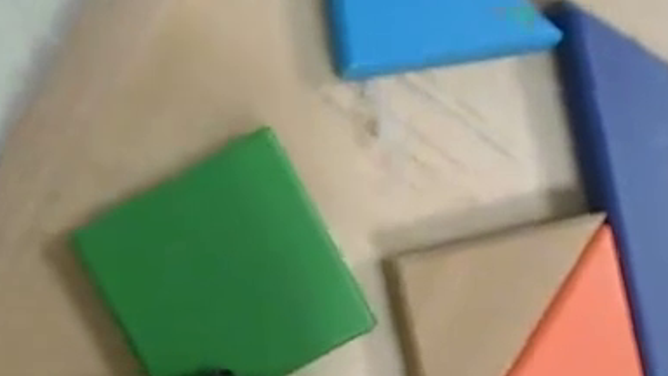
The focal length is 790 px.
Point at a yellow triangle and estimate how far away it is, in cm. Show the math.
Pixel: (474, 298)
Edges: (392, 266), (522, 347)
Size in pixels = sqrt((522 - 392)^2 + (347 - 266)^2) = 153 px
Physical size: about 2.4 cm
Distance from the camera = focal length * physical size / size in pixels = 790 * 2.4 / 153 = 12.4 cm
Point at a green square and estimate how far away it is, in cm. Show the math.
Pixel: (218, 268)
Edges: (125, 333), (323, 223)
Size in pixels = sqrt((323 - 125)^2 + (333 - 223)^2) = 227 px
Physical size: about 3.6 cm
Distance from the camera = focal length * physical size / size in pixels = 790 * 3.6 / 227 = 12.5 cm
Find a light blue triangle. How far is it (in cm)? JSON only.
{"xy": [416, 6], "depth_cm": 12.2}
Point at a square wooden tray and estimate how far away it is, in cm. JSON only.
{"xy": [192, 49], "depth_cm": 12.9}
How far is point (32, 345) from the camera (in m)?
0.13
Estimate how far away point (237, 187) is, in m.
0.12
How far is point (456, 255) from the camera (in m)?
0.12
